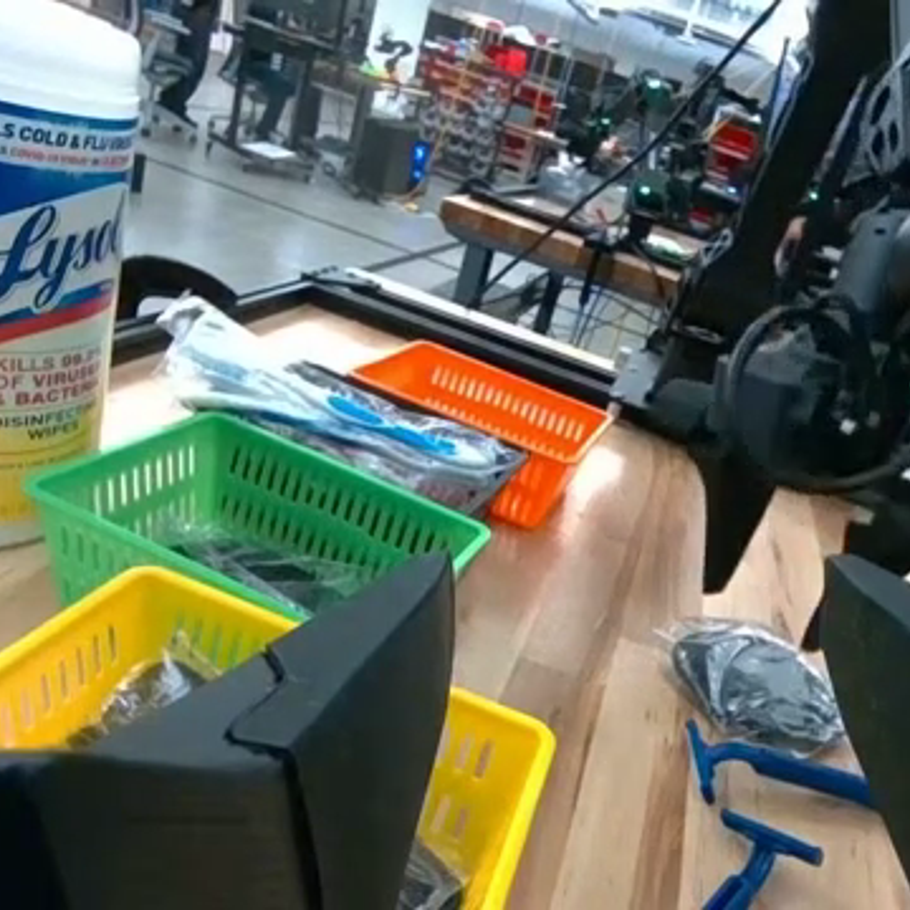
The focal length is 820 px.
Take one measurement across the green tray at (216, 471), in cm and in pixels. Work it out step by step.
True size ≈ 17.7 cm
Opposite edges: (35, 502), (489, 532)
Size in the image = sqrt((489 - 35)^2 + (532 - 502)^2) = 455 px
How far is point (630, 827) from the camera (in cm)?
31.6
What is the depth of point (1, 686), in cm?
22.5
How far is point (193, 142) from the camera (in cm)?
450.5
